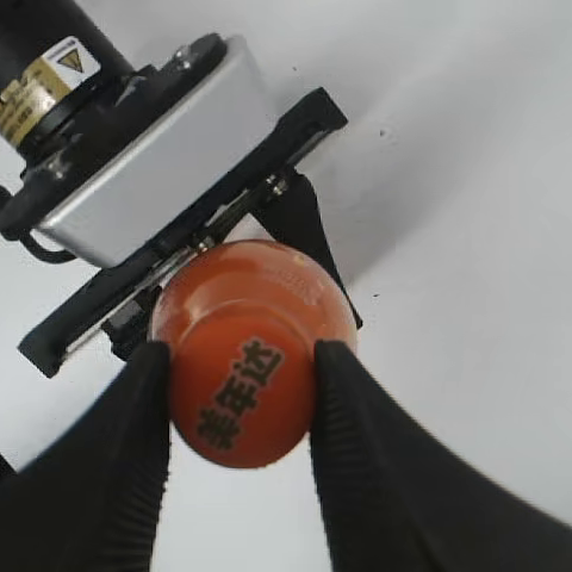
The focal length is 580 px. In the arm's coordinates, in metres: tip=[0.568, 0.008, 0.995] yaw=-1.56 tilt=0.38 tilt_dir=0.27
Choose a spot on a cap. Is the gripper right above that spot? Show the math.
Cap: at (241, 381)
Going straight down, the gripper lands at: (243, 387)
Error right in the picture ≈ 0.000 m
Error up in the picture ≈ 0.005 m
Picture right, in the arm's axes = (cos(yaw), sin(yaw)) = (cos(-1.56), sin(-1.56)) = (0.011, -1.000)
Picture up, in the arm's axes = (-sin(yaw), cos(yaw)) = (1.000, 0.011)
Move = error right · picture right + error up · picture up = 0.000 · (0.011, -1.000) + 0.005 · (1.000, 0.011) = (0.005, 0.000) m
Goal = tip + move = (0.568, 0.008) + (0.005, 0.000) = (0.573, 0.008) m
Length of the move = √(0.005² + 0.000²) = 0.005 m
Lined up (within 0.02 m)? 0.005 < 0.02, so yes
